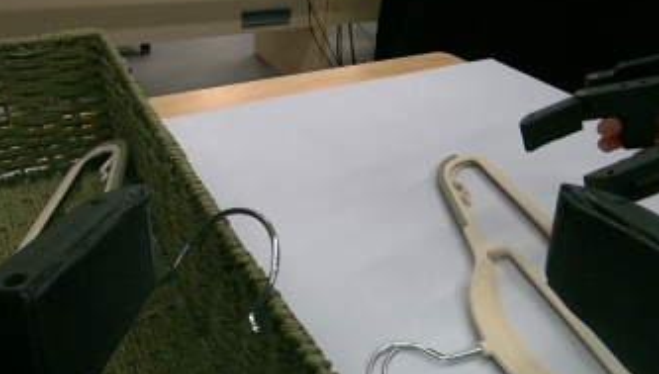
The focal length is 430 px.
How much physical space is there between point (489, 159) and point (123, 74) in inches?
14.87

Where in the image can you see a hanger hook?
[276, 250]

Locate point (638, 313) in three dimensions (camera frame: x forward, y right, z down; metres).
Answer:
(0.075, 0.051, 0.021)

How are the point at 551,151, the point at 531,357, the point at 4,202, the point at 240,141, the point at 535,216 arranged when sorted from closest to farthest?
the point at 531,357 → the point at 4,202 → the point at 535,216 → the point at 240,141 → the point at 551,151

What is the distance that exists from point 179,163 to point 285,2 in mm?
1555

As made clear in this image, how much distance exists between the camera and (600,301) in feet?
0.269

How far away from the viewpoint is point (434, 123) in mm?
532

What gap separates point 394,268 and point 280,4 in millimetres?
1479

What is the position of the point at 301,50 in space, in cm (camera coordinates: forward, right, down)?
(187.4, -12.4, -60.3)

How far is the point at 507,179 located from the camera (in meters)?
0.438

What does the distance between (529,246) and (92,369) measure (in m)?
0.367

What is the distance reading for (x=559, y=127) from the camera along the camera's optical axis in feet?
0.979

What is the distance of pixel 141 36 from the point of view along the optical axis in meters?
1.374

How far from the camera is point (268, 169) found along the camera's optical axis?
411 millimetres

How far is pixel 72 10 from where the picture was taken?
1220 millimetres

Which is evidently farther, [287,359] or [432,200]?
[432,200]

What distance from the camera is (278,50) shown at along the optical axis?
2.034m

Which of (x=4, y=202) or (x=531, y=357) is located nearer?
(x=531, y=357)
